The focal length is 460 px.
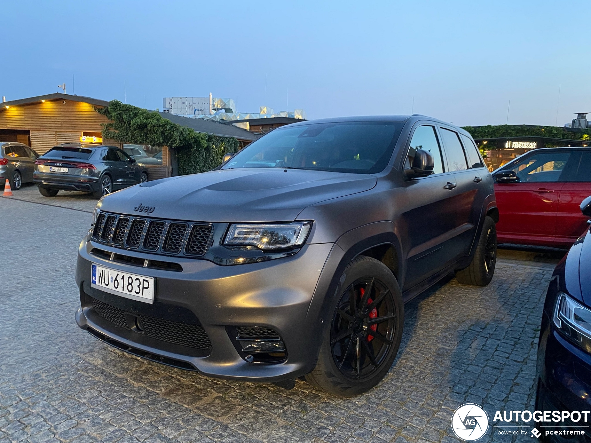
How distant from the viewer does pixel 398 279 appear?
10.6 feet

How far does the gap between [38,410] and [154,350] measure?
82cm

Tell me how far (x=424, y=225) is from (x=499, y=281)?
270 cm

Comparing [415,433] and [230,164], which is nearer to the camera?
[415,433]

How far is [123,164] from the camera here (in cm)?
1495

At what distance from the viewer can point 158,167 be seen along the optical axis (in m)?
21.2

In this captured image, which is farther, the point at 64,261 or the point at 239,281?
the point at 64,261

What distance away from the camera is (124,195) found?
2.96m

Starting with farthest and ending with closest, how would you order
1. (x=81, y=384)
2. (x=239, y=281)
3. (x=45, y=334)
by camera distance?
(x=45, y=334) > (x=81, y=384) > (x=239, y=281)

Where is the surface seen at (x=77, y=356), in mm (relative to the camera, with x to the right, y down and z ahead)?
(-1586, 985, 3340)

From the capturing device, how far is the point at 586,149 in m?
6.66

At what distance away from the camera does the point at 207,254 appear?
2.37 m

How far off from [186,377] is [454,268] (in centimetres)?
285

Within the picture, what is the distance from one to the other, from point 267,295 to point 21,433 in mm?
1518

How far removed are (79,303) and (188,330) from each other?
7.89 feet

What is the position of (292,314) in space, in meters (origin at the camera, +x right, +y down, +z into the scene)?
(-0.02, 0.47, 2.31)

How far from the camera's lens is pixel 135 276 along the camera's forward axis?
8.20 feet

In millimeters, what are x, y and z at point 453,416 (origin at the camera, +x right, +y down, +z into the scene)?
(910, 1124, 2641)

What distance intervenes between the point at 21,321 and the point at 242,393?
7.81 feet

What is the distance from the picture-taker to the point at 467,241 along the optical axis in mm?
4645

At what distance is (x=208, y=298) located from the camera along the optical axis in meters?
2.30

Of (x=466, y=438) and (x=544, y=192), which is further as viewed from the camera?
(x=544, y=192)

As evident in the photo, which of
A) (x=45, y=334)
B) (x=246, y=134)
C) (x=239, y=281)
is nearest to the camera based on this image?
(x=239, y=281)
